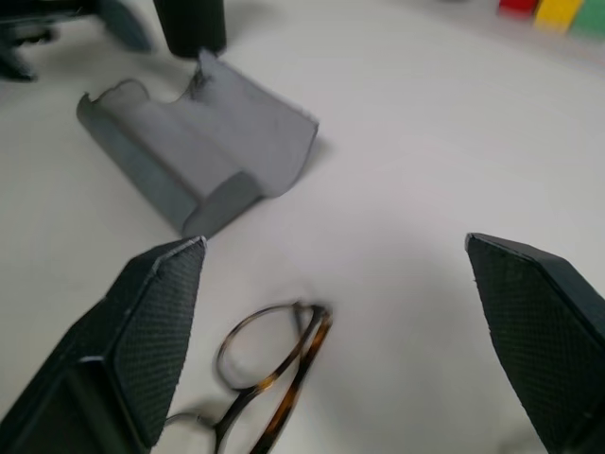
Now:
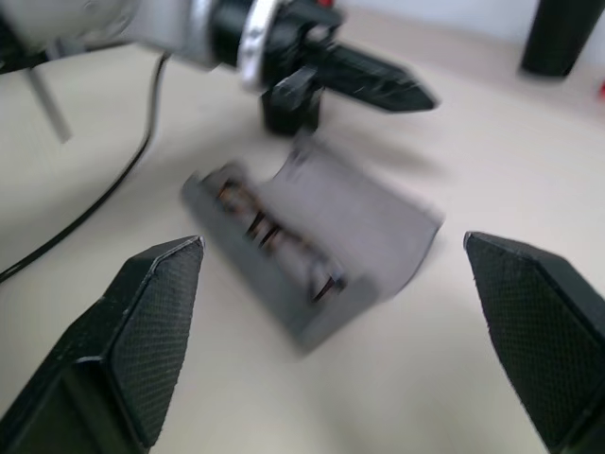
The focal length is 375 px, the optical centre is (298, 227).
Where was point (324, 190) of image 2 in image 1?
[223, 107]
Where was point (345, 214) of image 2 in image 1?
[241, 127]
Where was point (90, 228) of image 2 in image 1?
out of view
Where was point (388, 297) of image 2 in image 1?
[271, 196]
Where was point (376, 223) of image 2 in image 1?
[268, 134]
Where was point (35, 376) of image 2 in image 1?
on the gripper
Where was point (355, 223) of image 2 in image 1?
[249, 135]
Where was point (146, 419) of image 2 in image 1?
on the gripper
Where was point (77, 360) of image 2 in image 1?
on the gripper
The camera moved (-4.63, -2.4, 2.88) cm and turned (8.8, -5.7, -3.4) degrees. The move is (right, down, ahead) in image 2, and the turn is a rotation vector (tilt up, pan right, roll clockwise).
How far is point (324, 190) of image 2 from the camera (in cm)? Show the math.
In image 1: (223, 107)
Lens distortion: small
Corrected for the turn = (223, 107) rotated by (-8.8, 5.7, 3.4) degrees = (268, 166)
Shift in x = 268 - 324 = -56 px
Pixels from centre = 268 - 298 = -30 px
Depth = (focal length * move right - pixels from centre * move ahead) / shift = (375 * (-4.63) - (-30) * 2.88) / (-56) = (-1736.25 - (-86.4)) / (-56) = -1649.85 / (-56) = 29.5 cm
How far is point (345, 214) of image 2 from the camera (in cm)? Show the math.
In image 1: (241, 127)
Lens distortion: small
Corrected for the turn = (241, 127) rotated by (-8.8, 5.7, 3.4) degrees = (284, 185)
Shift in x = 284 - 345 = -61 px
Pixels from centre = 284 - 298 = -14 px
Depth = (focal length * move right - pixels from centre * move ahead) / shift = (375 * (-4.63) - (-14) * 2.88) / (-61) = (-1736.25 - (-40.32)) / (-61) = -1695.93 / (-61) = 27.8 cm
